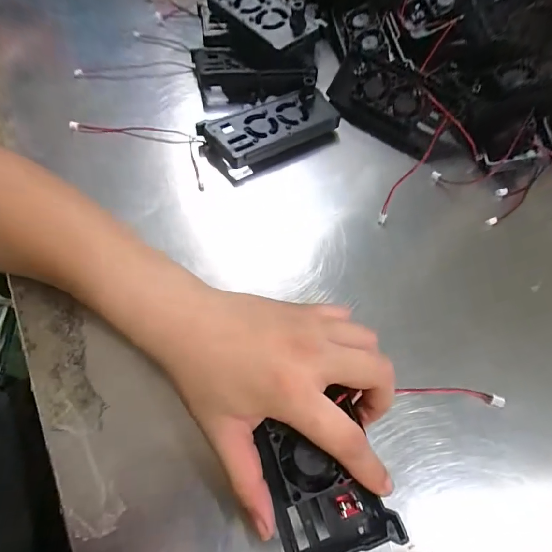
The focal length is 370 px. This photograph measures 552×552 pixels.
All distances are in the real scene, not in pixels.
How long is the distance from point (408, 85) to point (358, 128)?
6.7cm

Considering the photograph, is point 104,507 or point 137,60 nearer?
point 104,507

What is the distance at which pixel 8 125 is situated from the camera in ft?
1.374

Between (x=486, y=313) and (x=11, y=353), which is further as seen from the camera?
(x=11, y=353)

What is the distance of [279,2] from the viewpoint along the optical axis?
0.431 m

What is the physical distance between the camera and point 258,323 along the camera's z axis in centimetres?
22.0

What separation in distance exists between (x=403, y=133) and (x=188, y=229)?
316 millimetres

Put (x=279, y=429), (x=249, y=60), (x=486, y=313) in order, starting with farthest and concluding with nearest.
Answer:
(x=486, y=313)
(x=249, y=60)
(x=279, y=429)

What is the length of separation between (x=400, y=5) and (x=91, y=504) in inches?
23.80

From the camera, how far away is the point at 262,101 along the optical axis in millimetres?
405

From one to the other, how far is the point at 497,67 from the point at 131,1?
0.521 metres

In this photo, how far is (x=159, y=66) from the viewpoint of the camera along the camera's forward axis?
1.507ft

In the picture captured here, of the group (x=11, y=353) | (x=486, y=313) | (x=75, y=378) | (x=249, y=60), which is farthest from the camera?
(x=11, y=353)

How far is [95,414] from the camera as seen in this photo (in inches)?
10.55

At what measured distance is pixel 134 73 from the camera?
45.9 cm

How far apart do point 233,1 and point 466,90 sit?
30.0 cm

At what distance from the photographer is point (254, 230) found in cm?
52.2

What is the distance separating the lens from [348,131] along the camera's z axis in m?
0.422

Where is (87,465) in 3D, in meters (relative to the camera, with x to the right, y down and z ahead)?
(-0.129, 0.129, 0.253)

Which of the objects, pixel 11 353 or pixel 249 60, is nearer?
pixel 249 60

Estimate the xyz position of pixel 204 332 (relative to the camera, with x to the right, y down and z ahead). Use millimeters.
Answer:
(-41, 33, 212)

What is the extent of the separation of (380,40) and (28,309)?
0.474 meters

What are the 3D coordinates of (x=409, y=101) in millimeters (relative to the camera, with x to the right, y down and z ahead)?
(149, -195, 412)
